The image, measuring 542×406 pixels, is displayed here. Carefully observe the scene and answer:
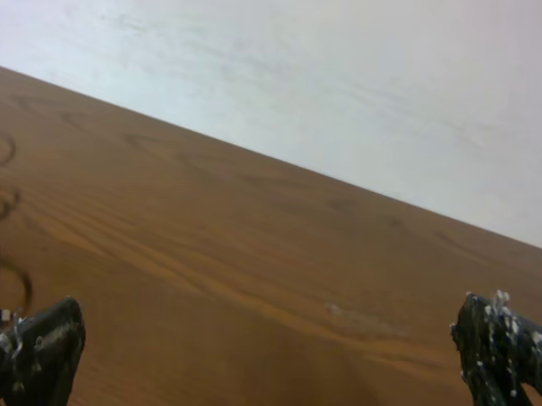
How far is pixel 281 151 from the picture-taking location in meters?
0.630

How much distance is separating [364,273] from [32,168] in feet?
1.338

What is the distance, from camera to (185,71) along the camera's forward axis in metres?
0.606

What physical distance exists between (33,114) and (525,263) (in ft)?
2.509

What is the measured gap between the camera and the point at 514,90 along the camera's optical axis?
50.7 centimetres

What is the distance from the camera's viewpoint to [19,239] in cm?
33.0

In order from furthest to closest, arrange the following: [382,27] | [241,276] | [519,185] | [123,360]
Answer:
[519,185]
[382,27]
[241,276]
[123,360]

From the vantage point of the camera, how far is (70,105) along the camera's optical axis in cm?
60.7

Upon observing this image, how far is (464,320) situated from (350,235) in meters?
0.391

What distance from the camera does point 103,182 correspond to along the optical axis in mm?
441

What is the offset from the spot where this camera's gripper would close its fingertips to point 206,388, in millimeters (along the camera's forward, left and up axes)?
(162, 44, -97)

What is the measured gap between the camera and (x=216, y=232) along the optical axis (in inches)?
16.20

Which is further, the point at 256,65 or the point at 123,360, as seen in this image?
the point at 256,65

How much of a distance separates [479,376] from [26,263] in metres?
0.342

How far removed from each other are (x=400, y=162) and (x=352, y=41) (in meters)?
0.201

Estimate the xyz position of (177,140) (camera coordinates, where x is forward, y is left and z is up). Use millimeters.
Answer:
(596, 152, 103)

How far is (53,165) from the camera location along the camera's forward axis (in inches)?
17.49

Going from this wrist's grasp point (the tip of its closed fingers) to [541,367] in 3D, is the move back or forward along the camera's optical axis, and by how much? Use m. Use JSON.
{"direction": "back", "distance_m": 0.026}

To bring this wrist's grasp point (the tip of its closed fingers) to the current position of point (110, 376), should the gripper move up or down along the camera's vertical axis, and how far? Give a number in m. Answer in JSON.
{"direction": "down", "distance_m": 0.084}

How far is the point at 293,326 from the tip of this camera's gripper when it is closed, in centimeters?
24.4

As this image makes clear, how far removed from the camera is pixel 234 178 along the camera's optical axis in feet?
1.749

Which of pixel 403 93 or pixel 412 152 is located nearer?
pixel 403 93

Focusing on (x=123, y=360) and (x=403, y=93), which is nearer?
(x=123, y=360)

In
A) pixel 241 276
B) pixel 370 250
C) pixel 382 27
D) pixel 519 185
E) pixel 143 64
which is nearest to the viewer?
pixel 241 276

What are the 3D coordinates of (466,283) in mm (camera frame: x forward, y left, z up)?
(451, -240, -99)

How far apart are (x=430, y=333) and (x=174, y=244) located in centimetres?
27.2

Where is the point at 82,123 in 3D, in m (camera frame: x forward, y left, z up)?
(0.561, 0.292, 0.124)
